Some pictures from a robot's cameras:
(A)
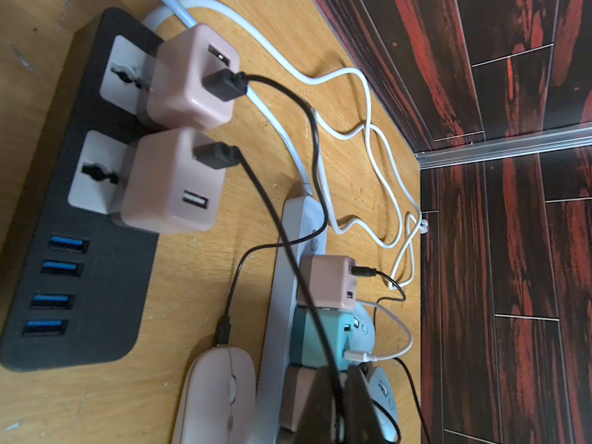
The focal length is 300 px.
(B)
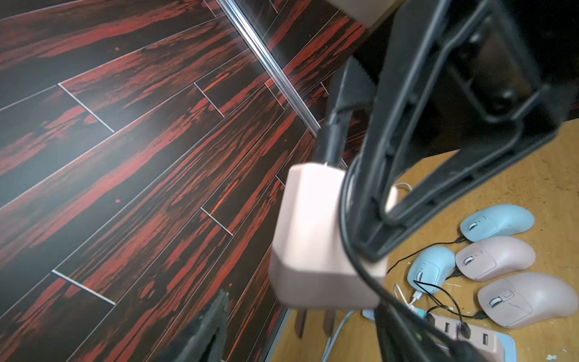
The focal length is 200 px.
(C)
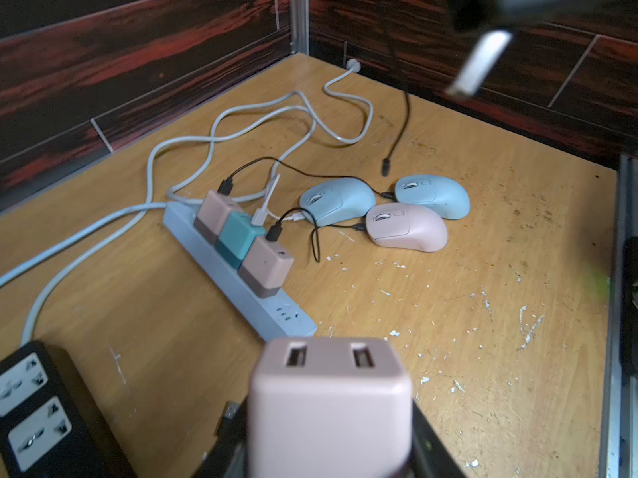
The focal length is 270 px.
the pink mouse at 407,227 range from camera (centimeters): 32.5
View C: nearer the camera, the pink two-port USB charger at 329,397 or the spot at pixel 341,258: pink two-port USB charger at 329,397
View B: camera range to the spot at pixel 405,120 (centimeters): 6.5
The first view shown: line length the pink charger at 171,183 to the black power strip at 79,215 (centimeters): 4.5
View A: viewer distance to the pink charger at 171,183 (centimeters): 13.1
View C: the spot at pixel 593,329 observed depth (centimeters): 29.4
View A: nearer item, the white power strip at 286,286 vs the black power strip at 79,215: black power strip
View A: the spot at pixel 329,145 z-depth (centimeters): 37.5
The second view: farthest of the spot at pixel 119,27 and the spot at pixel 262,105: spot at pixel 262,105
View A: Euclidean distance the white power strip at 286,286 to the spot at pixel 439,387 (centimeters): 55.8
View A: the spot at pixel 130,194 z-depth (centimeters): 14.3
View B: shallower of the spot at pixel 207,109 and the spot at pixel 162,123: spot at pixel 162,123
